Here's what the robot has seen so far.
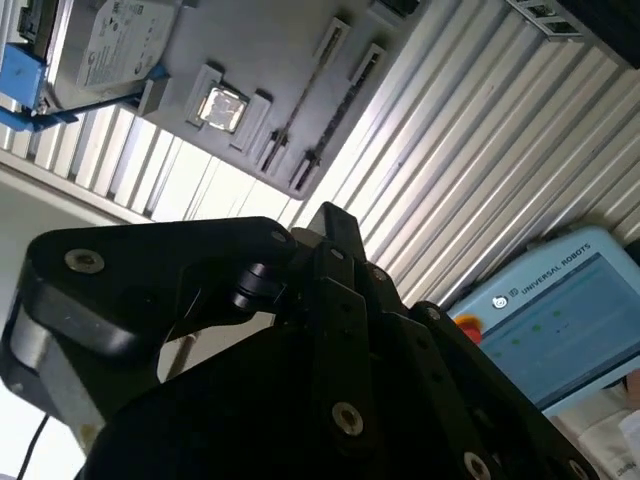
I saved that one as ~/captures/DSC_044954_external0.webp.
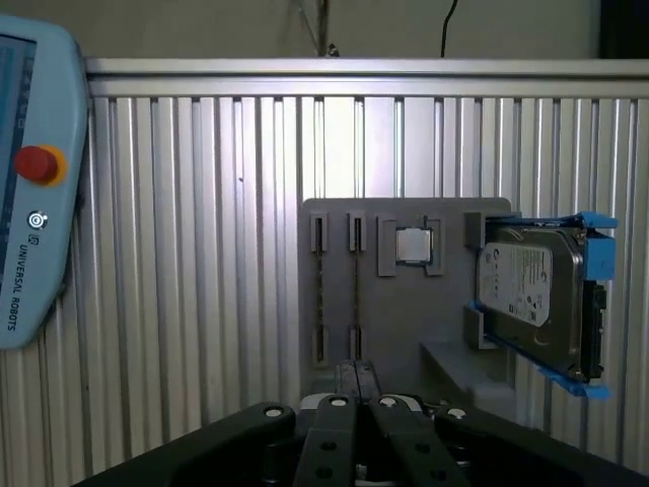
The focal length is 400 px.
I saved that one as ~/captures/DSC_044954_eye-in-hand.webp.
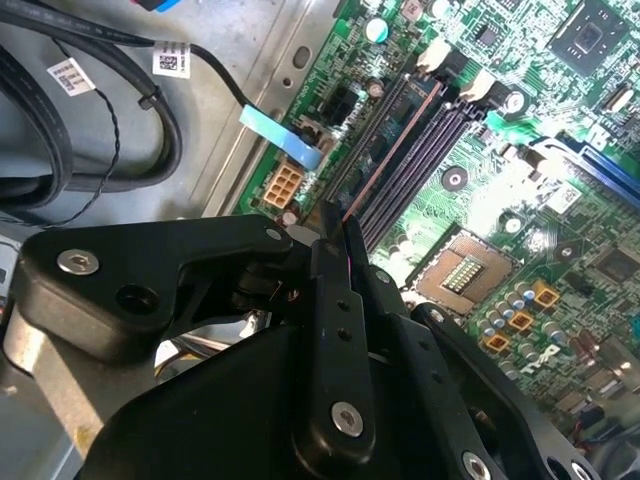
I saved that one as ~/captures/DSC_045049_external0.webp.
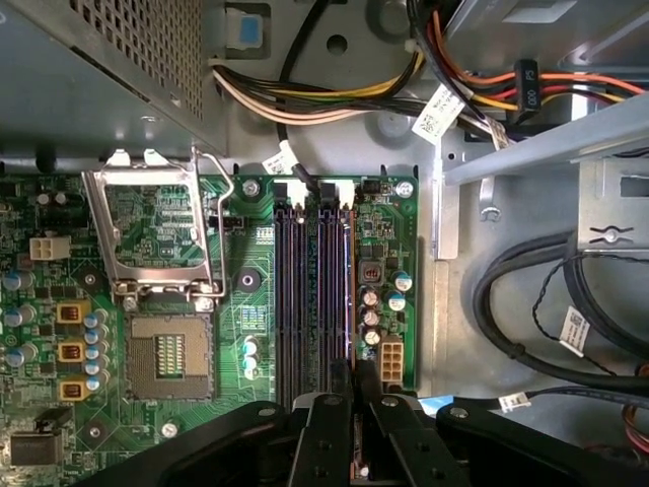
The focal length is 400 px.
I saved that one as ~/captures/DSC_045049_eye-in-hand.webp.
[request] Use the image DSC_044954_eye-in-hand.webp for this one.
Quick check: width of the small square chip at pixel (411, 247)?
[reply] 3 cm
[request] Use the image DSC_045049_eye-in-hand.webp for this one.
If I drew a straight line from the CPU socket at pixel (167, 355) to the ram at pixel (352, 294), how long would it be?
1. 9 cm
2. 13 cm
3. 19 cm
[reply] 1
